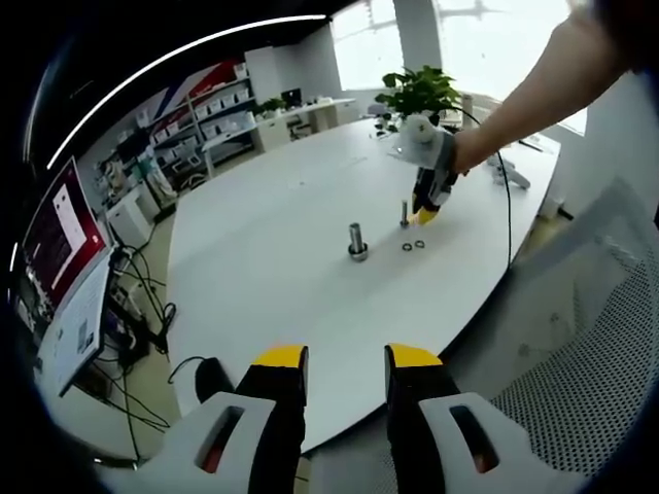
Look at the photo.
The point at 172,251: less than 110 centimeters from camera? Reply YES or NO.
YES

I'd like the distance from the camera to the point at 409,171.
around 61.3 centimeters

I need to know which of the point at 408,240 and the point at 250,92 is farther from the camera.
the point at 250,92

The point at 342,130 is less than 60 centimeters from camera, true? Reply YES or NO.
NO

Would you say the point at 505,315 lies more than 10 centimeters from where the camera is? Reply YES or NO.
YES

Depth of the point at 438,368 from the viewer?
around 7.6 centimeters

